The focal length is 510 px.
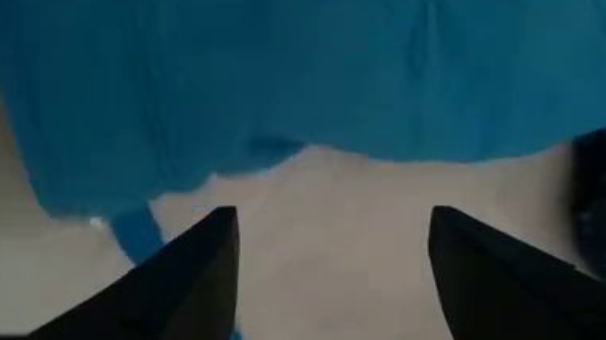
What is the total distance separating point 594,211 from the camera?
0.914ft

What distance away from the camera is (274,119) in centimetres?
17.0

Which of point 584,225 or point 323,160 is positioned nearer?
point 323,160

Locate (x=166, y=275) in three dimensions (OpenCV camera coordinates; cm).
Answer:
(-1.9, 1.5, 7.3)

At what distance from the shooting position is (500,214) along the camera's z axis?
10.41 inches

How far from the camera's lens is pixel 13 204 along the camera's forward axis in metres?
0.149

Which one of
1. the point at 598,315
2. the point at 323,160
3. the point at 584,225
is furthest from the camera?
the point at 584,225

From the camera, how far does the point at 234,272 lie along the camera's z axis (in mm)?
100

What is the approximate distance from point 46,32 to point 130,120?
0.112 ft

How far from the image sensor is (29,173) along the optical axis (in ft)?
0.482

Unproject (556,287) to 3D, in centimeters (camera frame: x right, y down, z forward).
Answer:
(3.4, 1.6, 7.0)

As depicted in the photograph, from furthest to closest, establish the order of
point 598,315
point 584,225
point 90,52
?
point 584,225 > point 90,52 > point 598,315

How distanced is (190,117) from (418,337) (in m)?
0.157

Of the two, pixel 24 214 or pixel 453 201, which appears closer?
pixel 24 214

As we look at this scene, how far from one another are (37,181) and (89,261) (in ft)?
0.103

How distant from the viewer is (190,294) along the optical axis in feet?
0.235

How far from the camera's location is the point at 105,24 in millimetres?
149

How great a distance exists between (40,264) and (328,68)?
0.110 metres

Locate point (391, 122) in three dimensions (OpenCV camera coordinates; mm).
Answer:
(32, -17, 183)

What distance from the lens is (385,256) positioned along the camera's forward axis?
227 mm

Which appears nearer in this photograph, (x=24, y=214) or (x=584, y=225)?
(x=24, y=214)

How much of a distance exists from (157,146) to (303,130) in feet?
0.159
